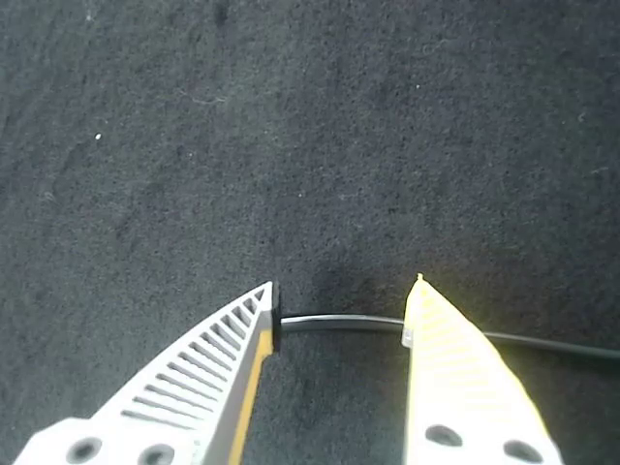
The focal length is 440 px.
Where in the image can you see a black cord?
(340, 324)

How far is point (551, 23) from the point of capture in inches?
5.02

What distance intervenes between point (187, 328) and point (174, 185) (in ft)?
0.164

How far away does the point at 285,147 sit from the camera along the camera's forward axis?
145mm

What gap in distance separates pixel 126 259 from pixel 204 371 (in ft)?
0.271

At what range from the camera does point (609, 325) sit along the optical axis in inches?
4.74

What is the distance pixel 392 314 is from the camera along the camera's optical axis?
0.135 metres

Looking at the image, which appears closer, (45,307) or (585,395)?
(585,395)

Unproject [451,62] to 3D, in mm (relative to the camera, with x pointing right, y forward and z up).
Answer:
(46, 134, 50)

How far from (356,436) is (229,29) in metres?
0.139

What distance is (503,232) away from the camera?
5.04 inches

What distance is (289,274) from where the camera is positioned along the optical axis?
14.3cm

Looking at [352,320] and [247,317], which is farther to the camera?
[352,320]

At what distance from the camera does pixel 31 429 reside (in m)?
0.165

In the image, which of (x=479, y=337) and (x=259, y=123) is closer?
(x=479, y=337)

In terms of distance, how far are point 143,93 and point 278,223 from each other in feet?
0.228

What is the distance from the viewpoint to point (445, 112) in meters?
0.133

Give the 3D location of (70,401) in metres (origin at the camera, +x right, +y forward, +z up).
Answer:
(-0.084, 0.162, -0.064)
